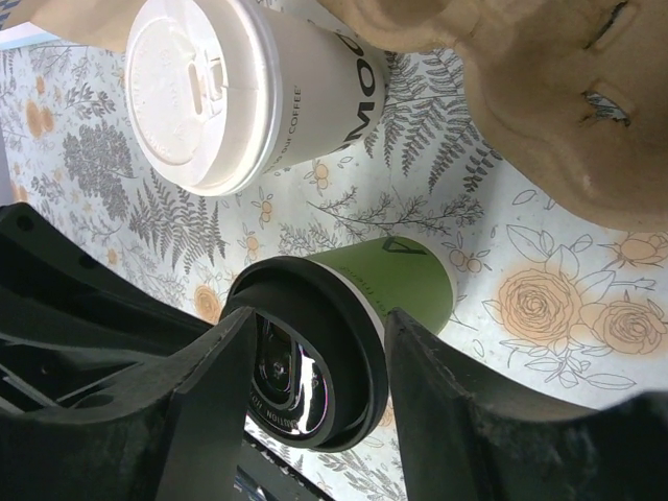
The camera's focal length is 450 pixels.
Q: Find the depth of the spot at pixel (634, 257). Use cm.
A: 20.6cm
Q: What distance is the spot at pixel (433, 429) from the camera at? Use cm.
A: 8.7cm
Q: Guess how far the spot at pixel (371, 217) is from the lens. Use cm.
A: 28.7cm
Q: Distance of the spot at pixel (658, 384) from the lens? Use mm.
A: 213mm
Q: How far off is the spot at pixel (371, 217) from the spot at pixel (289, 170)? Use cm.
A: 7.2cm
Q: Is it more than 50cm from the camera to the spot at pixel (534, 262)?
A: No
